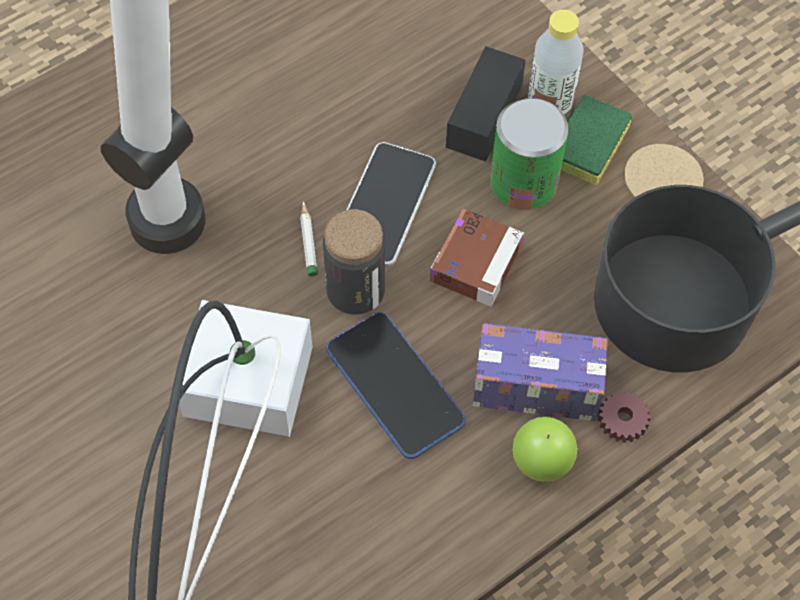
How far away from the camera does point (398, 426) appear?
1393mm

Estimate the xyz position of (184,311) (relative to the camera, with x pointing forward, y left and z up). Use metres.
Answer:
(1.463, 0.225, -0.012)

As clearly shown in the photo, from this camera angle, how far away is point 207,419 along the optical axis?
139.7 cm

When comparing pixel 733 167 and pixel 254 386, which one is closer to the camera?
pixel 254 386

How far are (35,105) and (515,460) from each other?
2.249 ft

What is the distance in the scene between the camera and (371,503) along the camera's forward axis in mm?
1363

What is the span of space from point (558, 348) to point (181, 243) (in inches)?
16.37

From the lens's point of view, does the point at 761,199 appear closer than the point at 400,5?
No

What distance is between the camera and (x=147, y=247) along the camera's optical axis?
148.7 centimetres

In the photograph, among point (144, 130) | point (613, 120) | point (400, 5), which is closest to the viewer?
point (144, 130)

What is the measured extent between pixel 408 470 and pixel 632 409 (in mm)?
232

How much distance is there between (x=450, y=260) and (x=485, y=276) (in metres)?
0.041

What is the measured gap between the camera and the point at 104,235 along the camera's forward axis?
4.941 feet

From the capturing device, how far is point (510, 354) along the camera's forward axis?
1.368 meters

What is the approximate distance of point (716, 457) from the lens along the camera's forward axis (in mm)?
2119

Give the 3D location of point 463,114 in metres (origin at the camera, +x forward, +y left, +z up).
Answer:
(1.527, -0.069, 0.202)

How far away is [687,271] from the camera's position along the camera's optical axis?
4.876 feet

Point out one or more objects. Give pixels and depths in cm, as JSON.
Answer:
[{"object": "phone", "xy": [395, 385], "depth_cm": 141.5}, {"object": "gear", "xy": [629, 408], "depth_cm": 140.0}]
